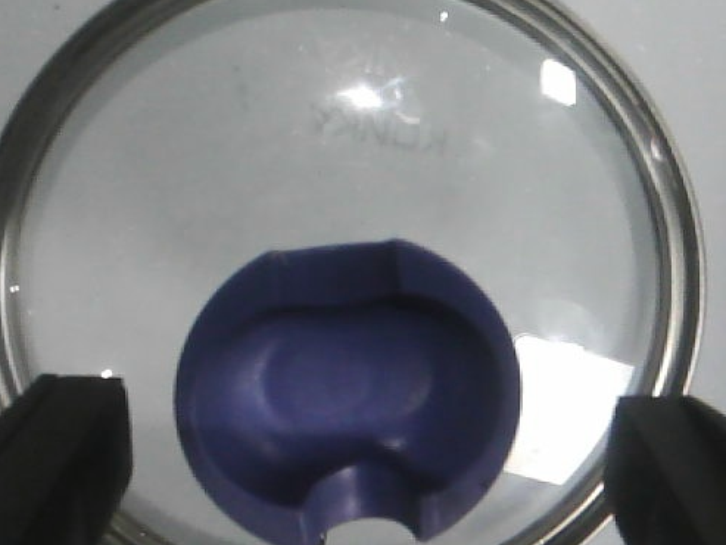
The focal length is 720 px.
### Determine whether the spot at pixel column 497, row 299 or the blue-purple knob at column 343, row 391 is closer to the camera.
blue-purple knob at column 343, row 391

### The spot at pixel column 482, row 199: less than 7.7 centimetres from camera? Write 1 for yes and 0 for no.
0

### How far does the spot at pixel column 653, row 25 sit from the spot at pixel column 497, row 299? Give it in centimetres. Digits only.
7.5

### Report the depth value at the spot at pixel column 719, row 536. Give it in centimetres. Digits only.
7.6

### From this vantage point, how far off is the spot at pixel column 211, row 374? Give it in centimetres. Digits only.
12.6

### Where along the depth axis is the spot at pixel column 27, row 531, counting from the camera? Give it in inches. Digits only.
3.0

